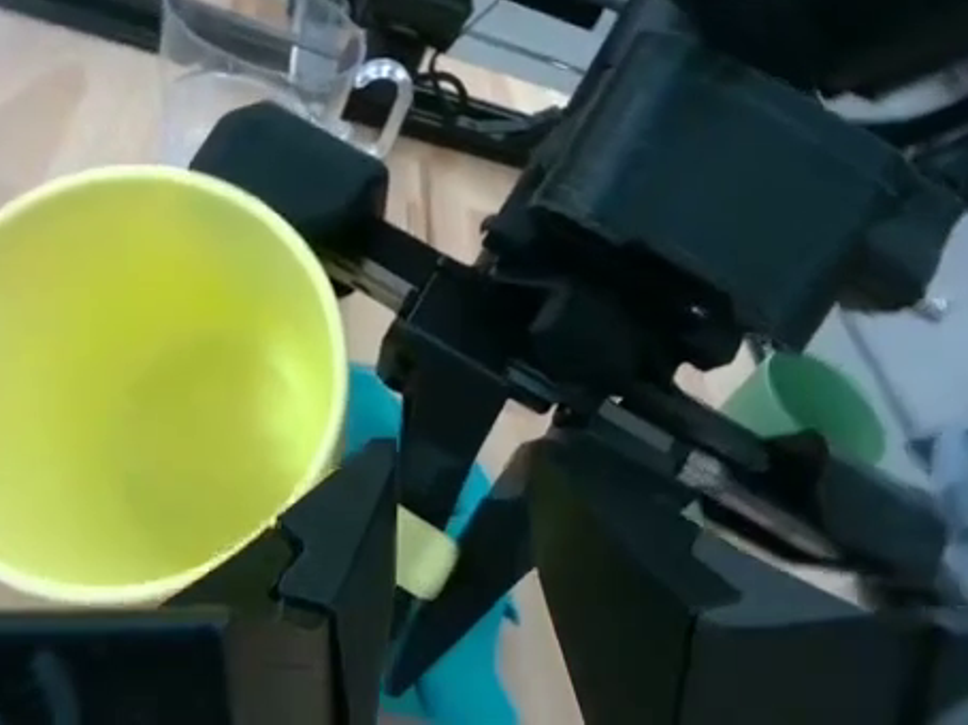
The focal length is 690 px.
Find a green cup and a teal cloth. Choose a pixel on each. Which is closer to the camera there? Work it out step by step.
Green cup: at (796, 395), depth: about 43.5 cm
Teal cloth: at (455, 696), depth: about 32.2 cm
Compare the depths: 32.2 < 43.5
Closer to the camera: teal cloth
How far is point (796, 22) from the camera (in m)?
0.107
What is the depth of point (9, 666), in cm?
3.5
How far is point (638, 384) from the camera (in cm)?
15.7
